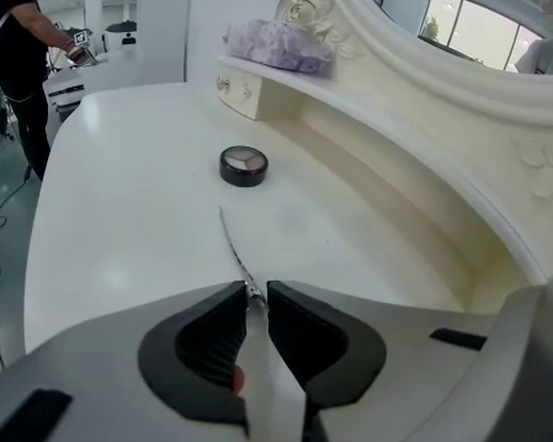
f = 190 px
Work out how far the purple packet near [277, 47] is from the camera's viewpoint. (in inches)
Looks like 7.0 inches.
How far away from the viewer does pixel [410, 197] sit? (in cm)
I'd estimate 23.3 centimeters.
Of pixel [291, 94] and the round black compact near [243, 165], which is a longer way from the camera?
It would be pixel [291, 94].
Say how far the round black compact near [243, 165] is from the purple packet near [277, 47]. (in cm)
Roughly 17.2 centimeters.
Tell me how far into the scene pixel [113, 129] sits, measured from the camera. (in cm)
Close to 18.4 centimeters.
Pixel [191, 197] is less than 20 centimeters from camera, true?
yep
